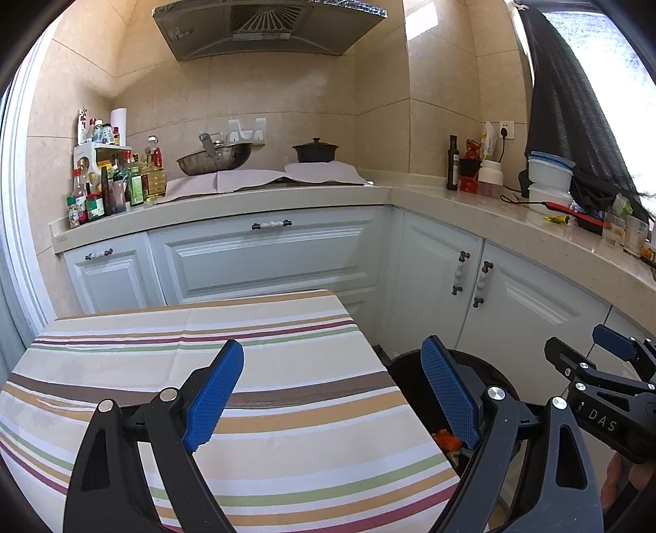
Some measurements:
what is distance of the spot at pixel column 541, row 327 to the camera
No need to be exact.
374 mm.
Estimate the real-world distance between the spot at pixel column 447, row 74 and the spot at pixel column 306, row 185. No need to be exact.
836 mm.
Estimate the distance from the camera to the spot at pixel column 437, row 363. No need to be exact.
96 mm.
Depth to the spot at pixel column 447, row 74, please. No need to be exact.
746 mm.
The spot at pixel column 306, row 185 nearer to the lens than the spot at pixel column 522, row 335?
Nope.
